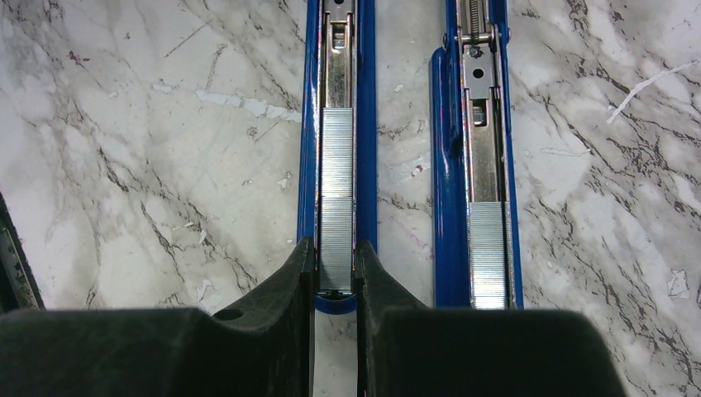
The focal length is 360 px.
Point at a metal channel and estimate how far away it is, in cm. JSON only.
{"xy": [336, 163], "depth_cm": 13.9}
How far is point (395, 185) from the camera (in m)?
0.17
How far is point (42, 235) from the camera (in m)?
0.20
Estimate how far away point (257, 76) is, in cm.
18.1
